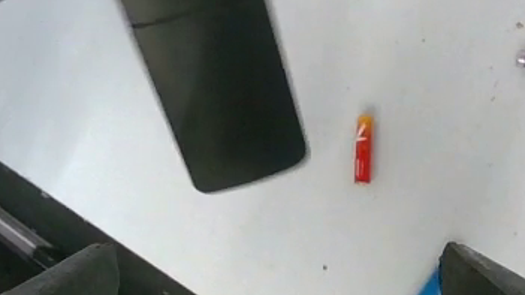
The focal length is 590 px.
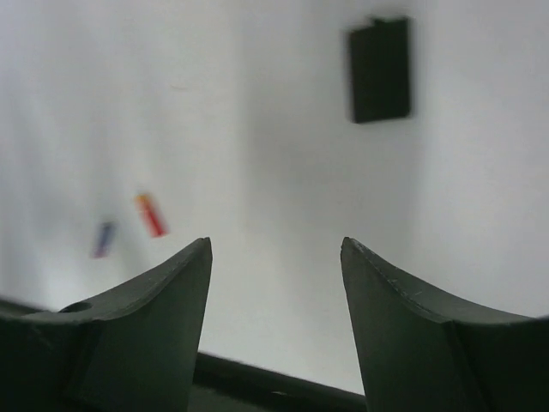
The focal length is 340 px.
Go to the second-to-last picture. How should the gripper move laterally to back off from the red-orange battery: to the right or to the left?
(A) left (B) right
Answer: A
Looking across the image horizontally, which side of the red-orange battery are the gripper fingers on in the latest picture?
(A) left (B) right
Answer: B
